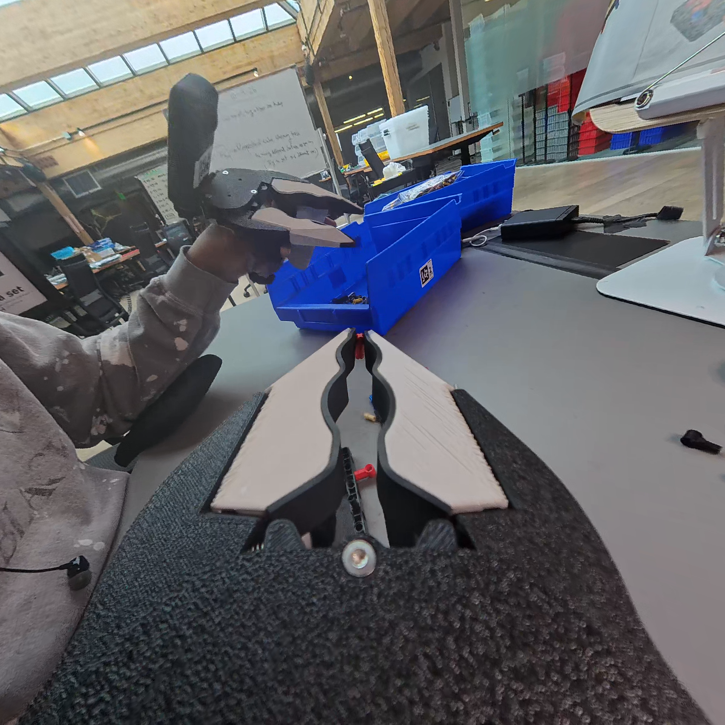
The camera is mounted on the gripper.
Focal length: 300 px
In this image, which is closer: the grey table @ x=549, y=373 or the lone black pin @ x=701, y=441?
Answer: lone black pin
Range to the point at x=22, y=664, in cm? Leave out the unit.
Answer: 17.7
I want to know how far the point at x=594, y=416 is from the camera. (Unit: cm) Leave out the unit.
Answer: 21.7
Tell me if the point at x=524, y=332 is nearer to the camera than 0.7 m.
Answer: Yep.
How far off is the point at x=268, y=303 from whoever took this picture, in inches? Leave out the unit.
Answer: 27.7
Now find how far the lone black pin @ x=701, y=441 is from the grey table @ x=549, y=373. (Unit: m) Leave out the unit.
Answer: 0.100
